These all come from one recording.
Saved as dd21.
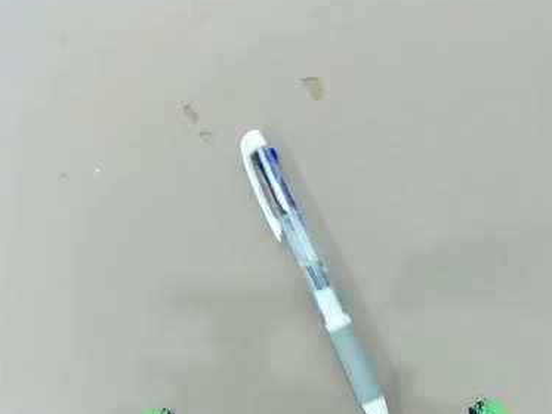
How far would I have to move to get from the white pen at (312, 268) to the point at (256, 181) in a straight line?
4.6cm.
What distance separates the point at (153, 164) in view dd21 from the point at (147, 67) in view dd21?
5.1cm.
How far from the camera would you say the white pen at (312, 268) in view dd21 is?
22.6cm.
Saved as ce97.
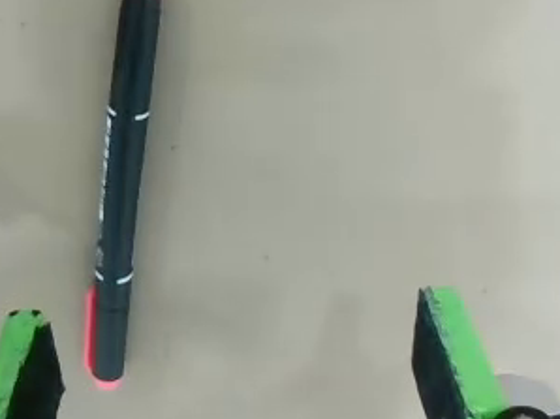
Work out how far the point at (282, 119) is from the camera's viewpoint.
17.1cm.
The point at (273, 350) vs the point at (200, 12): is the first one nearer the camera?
No.
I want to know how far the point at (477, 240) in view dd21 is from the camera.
21.9cm.
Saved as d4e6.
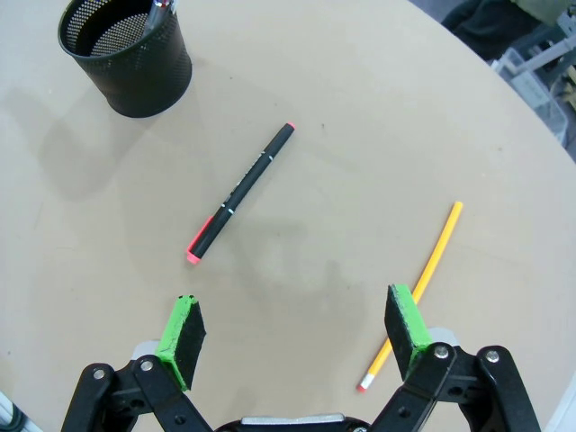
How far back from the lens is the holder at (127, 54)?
15.8cm.
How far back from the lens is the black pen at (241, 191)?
24.1cm.
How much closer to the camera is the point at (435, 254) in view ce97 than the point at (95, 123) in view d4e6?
3.8cm.
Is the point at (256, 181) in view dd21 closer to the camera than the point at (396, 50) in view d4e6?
Yes.
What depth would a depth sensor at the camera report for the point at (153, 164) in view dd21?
24.6cm.
